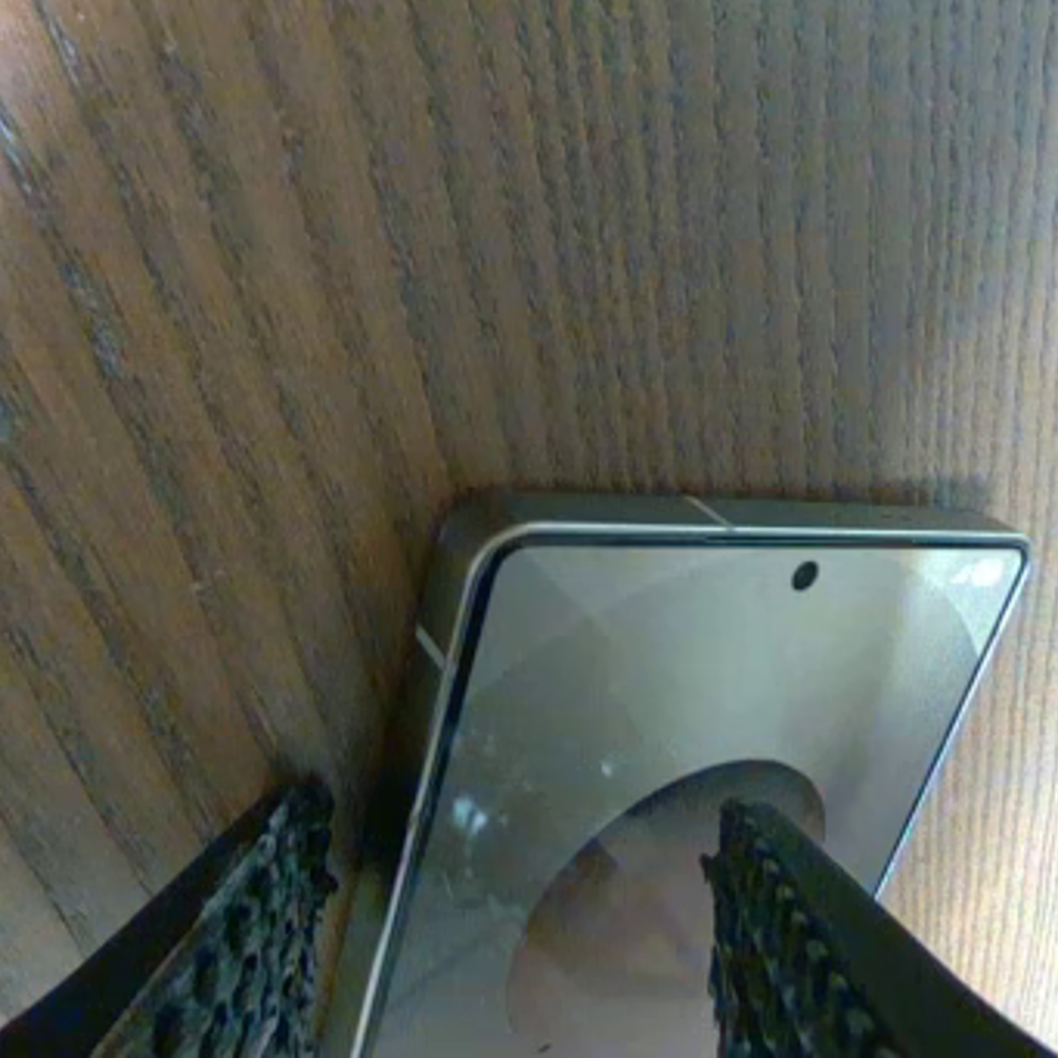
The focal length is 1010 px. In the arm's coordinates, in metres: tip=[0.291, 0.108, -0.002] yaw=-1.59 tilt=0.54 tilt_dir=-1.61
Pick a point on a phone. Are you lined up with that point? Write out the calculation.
Phone: pixel (696, 653)
Going straight down, the gripper lands at: (497, 819)
Offset right in the image: about 0.024 m
Offset up in the image: about 0.012 m
Image right, in the arm's axes = (cos(yaw), sin(yaw)) = (cos(-1.59), sin(-1.59)) = (-0.019, -1.000)
Image up, in the arm's axes = (-sin(yaw), cos(yaw)) = (1.000, -0.019)
Move = offset right * image right + offset up * image up = 0.024 * (-0.019, -1.000) + 0.012 * (1.000, -0.019) = (0.012, -0.024) m
New position = tip + move = (0.291, 0.108) + (0.012, -0.024) = (0.303, 0.084) m
Length of the move = sqrt(0.012^2 + (-0.024)^2) = 0.027 m
Lined up (within 0.02 m)? 0.027 >= 0.02, so no
